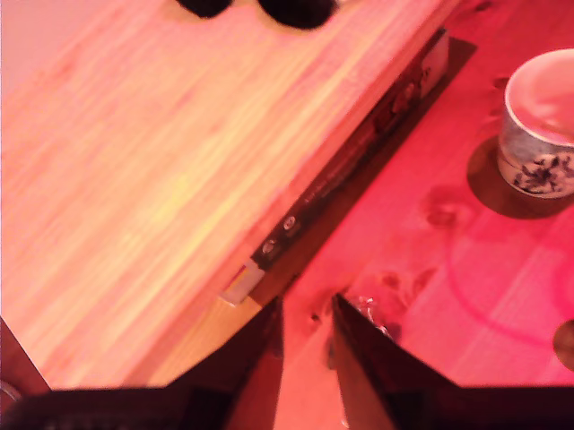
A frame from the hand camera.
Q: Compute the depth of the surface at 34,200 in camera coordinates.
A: Approx. 0.281 meters.
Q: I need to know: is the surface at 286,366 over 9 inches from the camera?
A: Yes.
